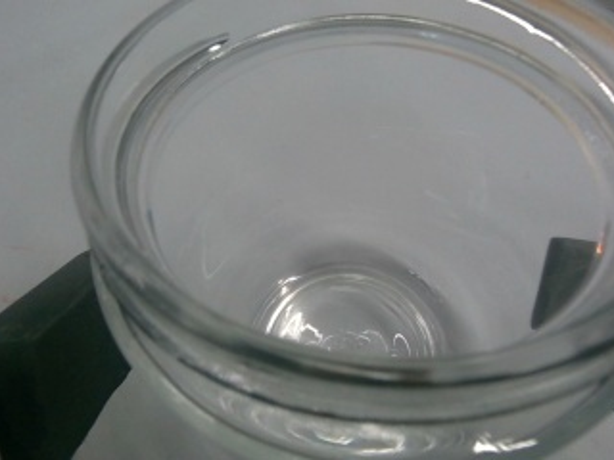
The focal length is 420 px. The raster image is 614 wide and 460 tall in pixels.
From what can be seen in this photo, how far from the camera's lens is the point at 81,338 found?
6.7cm

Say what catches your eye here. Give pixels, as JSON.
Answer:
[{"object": "jar", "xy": [361, 192]}]

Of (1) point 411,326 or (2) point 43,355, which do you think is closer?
(2) point 43,355

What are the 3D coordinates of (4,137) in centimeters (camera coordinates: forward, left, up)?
(20.9, 15.3, 4.7)

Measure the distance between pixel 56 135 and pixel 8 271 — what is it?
0.079 m

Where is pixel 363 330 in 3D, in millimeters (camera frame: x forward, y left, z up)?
(143, -19, -34)

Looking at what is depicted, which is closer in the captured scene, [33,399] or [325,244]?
[33,399]

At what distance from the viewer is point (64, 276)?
0.070 m

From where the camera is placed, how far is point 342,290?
0.158 metres

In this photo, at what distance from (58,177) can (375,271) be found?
0.495 feet

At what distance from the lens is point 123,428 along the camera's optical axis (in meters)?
0.130

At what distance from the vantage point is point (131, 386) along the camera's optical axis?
0.441 ft

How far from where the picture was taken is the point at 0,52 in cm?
25.2

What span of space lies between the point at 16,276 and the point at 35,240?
0.017 meters

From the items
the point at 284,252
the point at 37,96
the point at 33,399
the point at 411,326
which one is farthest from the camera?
the point at 37,96

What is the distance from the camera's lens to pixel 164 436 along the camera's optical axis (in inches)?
5.04

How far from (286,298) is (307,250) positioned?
0.023 m

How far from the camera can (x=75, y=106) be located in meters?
0.221
